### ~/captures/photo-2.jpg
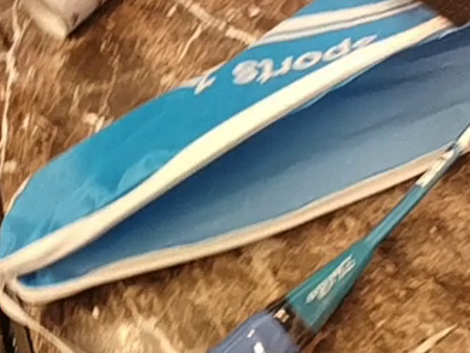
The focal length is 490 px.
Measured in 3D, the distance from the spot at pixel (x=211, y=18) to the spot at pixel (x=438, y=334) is 0.264 m.
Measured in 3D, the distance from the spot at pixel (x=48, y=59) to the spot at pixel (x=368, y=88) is 0.268 m.
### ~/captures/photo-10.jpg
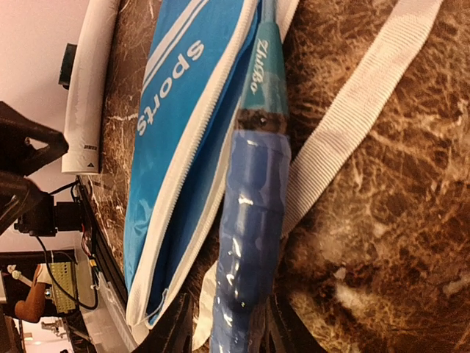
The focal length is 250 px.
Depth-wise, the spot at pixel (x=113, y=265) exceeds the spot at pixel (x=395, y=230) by 0.252 m.
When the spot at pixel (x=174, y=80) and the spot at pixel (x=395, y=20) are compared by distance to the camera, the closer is the spot at pixel (x=395, y=20).
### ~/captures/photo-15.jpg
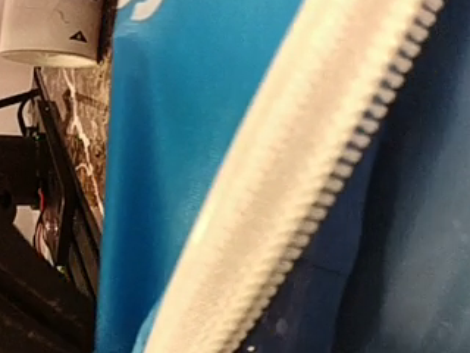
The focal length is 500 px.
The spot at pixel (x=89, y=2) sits 0.288 m from the camera.
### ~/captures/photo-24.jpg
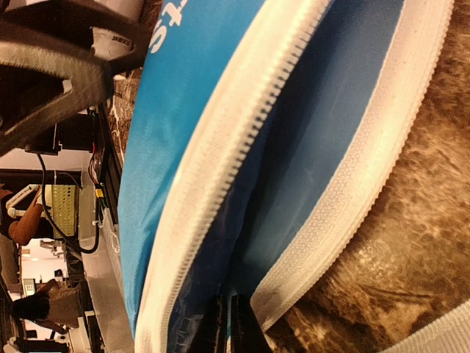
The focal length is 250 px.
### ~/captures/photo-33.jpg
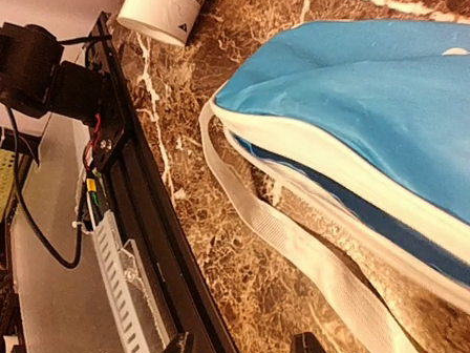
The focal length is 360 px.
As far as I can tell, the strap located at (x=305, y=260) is 0.181 m from the camera.
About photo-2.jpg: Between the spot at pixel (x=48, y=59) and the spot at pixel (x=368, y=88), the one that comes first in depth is the spot at pixel (x=368, y=88).
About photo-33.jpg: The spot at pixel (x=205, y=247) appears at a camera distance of 0.240 m.
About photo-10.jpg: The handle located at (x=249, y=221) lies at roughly 0.094 m from the camera.
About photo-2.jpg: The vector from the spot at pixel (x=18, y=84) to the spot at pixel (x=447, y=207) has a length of 0.338 m.
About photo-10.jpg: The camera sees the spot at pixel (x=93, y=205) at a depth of 0.422 m.
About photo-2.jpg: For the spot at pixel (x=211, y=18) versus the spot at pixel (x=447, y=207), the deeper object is the spot at pixel (x=211, y=18).
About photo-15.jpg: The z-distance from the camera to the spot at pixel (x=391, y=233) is 0.086 m.
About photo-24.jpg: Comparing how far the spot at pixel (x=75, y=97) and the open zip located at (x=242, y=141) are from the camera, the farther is the spot at pixel (x=75, y=97).
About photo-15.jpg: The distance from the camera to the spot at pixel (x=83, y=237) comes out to 0.330 m.
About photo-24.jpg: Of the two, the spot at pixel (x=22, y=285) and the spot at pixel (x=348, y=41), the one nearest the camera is the spot at pixel (x=348, y=41).
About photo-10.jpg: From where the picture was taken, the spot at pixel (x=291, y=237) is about 0.110 m away.
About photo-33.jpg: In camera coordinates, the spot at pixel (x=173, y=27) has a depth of 0.272 m.
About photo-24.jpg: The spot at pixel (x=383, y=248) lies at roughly 0.060 m from the camera.
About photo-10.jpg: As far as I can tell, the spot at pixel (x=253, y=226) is 0.094 m from the camera.
